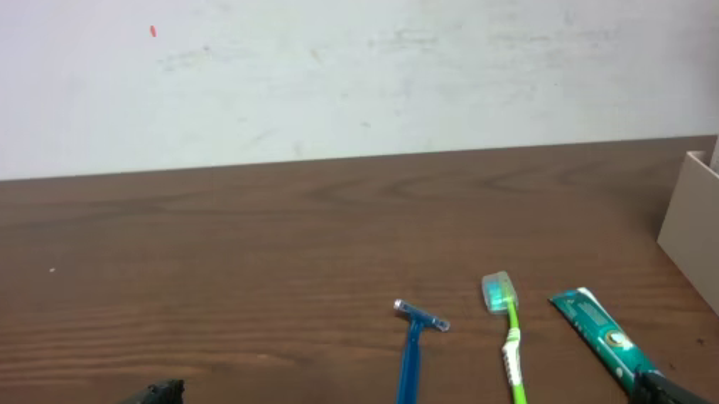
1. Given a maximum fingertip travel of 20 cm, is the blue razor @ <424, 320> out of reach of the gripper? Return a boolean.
true
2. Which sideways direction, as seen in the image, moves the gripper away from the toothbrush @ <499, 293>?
left
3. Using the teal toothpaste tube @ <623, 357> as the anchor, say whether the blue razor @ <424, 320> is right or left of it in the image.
left
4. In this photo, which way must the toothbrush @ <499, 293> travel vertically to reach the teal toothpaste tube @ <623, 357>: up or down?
down
